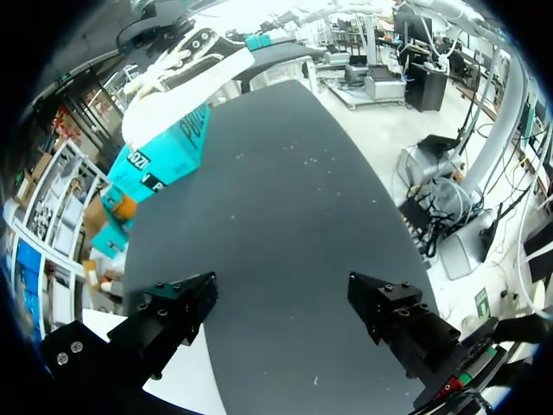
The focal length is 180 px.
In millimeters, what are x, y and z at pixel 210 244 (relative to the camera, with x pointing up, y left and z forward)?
(-61, 137, 330)

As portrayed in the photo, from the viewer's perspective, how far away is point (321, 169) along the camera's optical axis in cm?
34.8

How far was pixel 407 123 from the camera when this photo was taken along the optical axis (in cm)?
134.0

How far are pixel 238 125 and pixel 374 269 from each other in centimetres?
53.3

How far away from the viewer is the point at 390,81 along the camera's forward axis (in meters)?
1.302

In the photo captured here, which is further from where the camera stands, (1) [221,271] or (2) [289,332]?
(1) [221,271]

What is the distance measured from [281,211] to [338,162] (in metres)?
0.152

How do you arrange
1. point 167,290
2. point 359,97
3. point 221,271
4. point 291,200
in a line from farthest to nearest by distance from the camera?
point 359,97 > point 291,200 > point 221,271 > point 167,290

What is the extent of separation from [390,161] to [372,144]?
21.8cm

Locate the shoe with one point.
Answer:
[186, 86]

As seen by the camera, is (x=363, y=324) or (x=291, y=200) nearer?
(x=363, y=324)

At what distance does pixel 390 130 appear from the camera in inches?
52.36

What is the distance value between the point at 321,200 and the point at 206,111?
0.613 meters

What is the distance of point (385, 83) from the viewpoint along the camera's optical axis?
1.307 m

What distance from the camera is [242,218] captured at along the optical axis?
34.0 cm

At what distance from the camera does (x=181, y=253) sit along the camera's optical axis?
33.8 centimetres

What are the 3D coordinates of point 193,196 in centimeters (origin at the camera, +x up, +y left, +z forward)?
(3.9, 21.8, 41.1)

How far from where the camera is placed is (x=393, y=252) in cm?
23.9
